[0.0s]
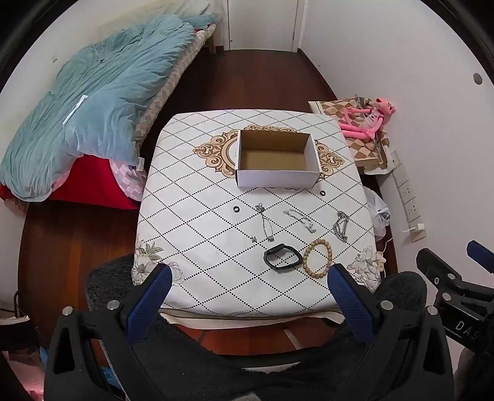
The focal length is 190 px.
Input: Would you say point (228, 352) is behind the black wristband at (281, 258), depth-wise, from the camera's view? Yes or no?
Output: Yes
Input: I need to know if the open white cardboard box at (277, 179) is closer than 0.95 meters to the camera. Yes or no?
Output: Yes
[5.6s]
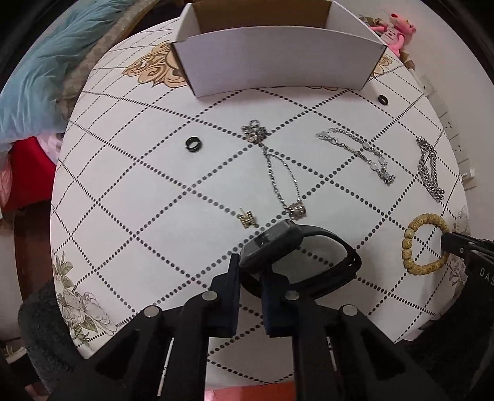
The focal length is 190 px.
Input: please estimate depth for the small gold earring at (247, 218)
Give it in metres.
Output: 0.134 meters
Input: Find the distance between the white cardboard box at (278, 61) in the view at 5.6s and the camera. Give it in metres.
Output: 0.123 meters
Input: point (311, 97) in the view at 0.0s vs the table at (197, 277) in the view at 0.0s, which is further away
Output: Point (311, 97) in the view at 0.0s
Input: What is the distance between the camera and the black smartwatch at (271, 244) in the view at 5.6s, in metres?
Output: 0.096 meters
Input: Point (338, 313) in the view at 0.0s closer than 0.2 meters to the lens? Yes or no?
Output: No
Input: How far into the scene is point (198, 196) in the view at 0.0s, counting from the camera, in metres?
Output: 0.424 meters
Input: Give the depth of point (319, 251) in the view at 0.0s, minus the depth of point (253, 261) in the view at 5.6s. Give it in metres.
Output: 0.279 meters
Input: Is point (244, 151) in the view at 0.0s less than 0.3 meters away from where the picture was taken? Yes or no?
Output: No
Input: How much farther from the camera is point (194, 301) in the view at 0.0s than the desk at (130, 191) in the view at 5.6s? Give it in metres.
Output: 0.188 meters
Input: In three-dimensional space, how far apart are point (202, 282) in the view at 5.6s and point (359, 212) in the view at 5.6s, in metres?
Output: 0.130 meters
